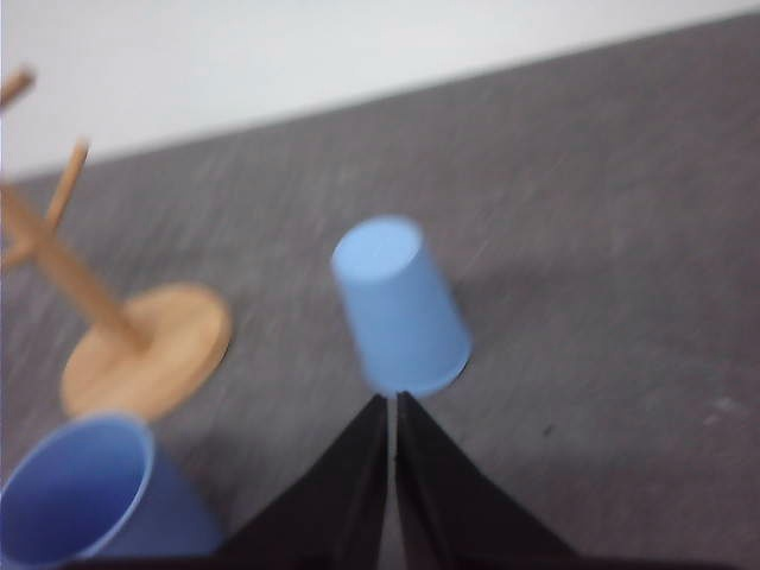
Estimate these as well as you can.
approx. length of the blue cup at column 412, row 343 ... 0.125m
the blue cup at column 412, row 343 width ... 0.070m
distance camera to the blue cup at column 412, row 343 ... 0.345m
